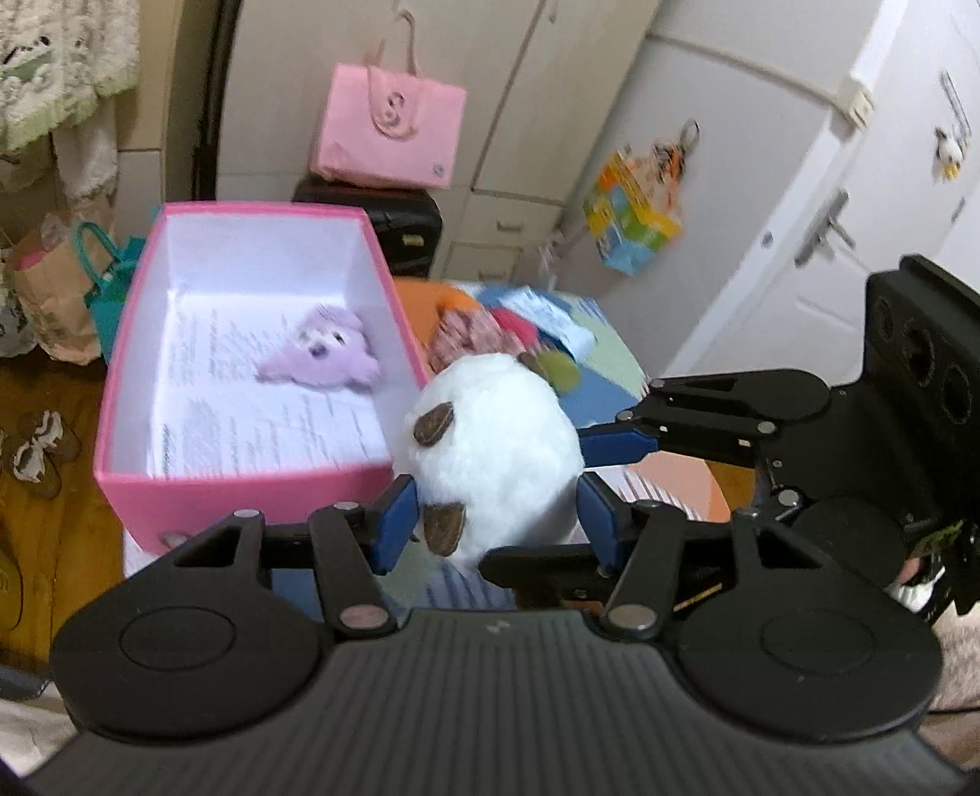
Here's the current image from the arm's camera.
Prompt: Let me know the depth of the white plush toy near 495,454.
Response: 13.9 centimetres

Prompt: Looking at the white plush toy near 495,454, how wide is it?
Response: 5.5 centimetres

